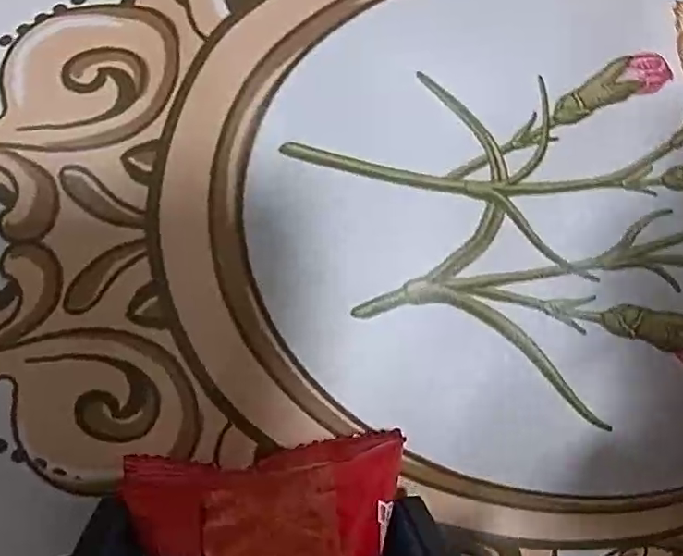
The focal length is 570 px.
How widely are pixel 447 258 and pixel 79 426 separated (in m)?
0.075

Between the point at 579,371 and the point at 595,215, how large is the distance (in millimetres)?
32

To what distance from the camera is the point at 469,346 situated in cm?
10.6

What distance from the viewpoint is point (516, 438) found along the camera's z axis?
0.105 metres

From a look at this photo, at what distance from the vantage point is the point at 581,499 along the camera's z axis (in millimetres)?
105

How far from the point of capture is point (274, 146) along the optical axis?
10.4 cm

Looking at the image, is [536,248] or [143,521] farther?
[536,248]

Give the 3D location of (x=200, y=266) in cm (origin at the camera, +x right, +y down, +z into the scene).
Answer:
(-2.5, -0.2, 10.0)

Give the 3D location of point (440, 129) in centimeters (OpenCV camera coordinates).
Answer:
(2.0, -2.9, 10.8)

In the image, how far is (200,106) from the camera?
4.04 inches

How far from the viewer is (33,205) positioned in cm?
9.5

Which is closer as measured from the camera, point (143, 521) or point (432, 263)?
point (143, 521)

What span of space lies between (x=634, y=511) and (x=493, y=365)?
1.92 inches

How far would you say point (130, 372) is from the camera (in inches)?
3.76

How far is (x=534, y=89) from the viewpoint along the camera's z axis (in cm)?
11.0

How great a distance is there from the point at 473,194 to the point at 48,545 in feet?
0.341

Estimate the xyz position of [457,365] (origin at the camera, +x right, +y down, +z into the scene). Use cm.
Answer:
(2.2, 1.6, 10.5)

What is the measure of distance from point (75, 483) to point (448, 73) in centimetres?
10.7

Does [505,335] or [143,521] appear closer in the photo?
[143,521]

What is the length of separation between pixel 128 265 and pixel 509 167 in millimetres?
75

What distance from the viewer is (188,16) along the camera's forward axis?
104 mm
